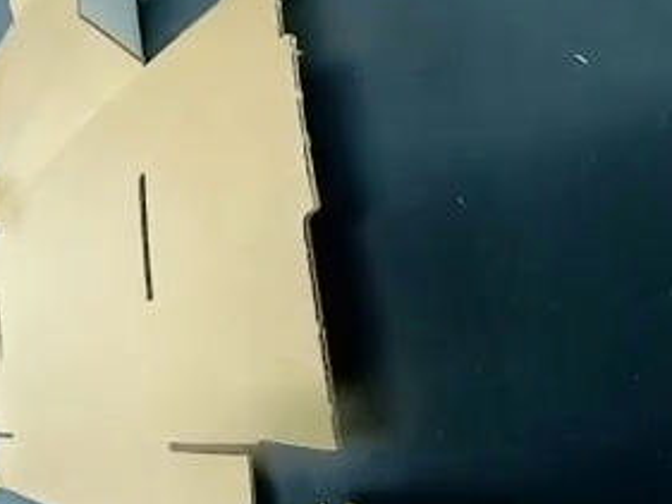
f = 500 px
- From this vantage point, how far off is point x=367, y=17? Round it.
- Looks like 12 centimeters.
- What's the camera's distance to point x=60, y=385? Round it.
- Estimated at 21 centimeters.
- What's the distance to point x=70, y=201 from the camera position? Round it.
- Looks like 21 centimeters.
- In this picture, how far from the camera is point x=388, y=278? Round it.
- The depth is 11 centimeters.
- Of point x=369, y=333 and point x=127, y=452, which one is farther from the camera?
- I think point x=127, y=452.
- What distance is there between point x=369, y=333 and point x=367, y=17? Round it.
- The distance is about 8 centimeters.
